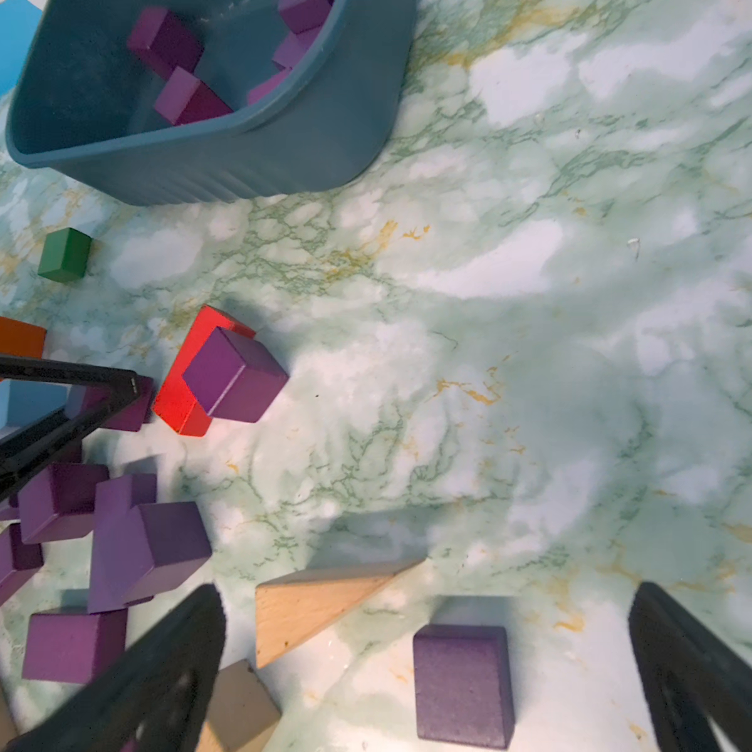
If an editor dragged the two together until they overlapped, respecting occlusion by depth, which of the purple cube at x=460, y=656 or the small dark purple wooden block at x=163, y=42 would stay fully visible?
the purple cube
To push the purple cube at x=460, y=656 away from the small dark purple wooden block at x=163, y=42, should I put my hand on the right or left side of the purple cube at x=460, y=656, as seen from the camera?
left
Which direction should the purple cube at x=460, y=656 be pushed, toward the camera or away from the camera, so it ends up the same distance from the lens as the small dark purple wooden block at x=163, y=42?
away from the camera
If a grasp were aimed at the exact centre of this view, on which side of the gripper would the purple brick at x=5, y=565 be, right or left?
left
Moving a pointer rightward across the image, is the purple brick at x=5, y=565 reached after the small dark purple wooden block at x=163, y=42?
no
